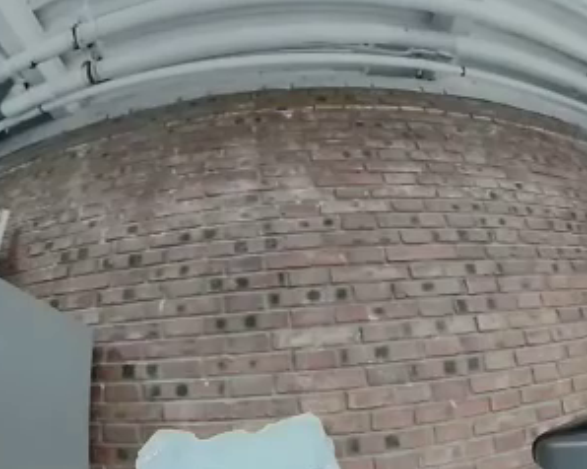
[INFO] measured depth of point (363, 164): 109.9 centimeters.
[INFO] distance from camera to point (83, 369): 59.0 centimeters.
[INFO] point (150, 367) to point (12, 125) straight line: 131.6 centimeters.
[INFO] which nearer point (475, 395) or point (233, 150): Point (475, 395).
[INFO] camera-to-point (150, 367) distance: 69.3 centimeters.
